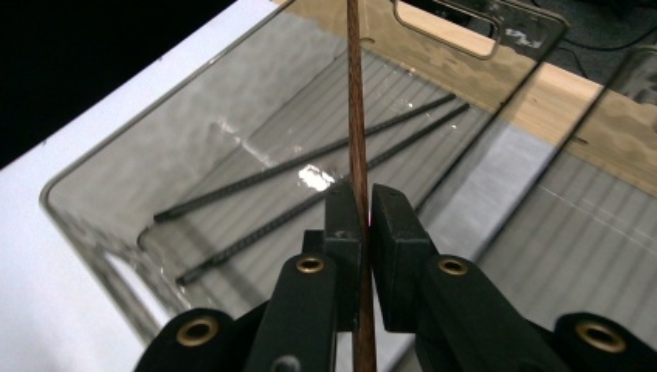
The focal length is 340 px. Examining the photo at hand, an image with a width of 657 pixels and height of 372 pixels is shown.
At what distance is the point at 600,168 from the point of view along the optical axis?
221 mm

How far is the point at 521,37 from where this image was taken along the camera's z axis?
0.207 m

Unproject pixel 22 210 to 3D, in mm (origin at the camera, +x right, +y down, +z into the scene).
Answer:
(-240, 19, 263)

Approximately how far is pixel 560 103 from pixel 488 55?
0.060 m

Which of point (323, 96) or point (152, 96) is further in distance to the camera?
point (152, 96)

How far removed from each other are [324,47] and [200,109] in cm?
11.9

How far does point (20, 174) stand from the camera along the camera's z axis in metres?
0.280

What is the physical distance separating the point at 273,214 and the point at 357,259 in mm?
166

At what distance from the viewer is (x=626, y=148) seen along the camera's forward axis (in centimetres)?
21.2

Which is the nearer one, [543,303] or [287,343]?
[287,343]

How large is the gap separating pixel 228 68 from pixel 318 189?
9.9cm

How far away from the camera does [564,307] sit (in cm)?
18.5

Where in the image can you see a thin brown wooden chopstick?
(357, 117)

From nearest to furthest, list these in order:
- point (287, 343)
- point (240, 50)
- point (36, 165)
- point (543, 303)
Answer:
point (287, 343), point (543, 303), point (240, 50), point (36, 165)

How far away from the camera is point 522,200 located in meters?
0.217

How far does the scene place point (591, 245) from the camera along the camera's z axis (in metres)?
0.198

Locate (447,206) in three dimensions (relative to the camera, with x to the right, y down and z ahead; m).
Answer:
(0.078, 0.014, 0.220)

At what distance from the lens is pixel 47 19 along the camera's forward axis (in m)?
0.298
